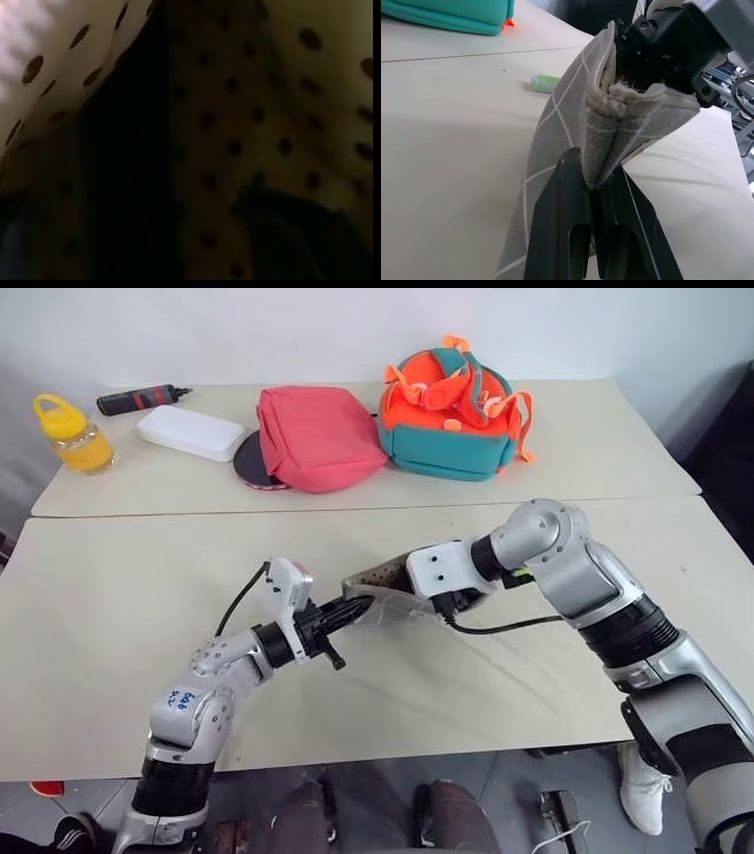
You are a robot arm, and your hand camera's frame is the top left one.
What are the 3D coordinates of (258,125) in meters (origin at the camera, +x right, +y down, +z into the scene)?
(0.013, -0.002, 0.105)

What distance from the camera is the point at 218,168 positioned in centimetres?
10.7

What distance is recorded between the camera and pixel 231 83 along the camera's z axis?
0.348 feet

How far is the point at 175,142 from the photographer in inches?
4.28

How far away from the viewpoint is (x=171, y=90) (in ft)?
0.353

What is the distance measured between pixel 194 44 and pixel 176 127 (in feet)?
0.053

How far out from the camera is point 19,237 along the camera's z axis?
0.070 metres

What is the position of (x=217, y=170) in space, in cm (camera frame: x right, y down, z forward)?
(0.6, 0.6, 10.7)

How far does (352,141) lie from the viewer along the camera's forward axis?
3.59 inches

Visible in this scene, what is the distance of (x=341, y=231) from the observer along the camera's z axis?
0.240 feet

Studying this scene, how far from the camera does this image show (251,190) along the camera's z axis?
0.084 meters

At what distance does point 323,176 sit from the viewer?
0.330 feet

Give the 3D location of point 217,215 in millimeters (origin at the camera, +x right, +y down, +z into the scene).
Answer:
(6, 15, 107)
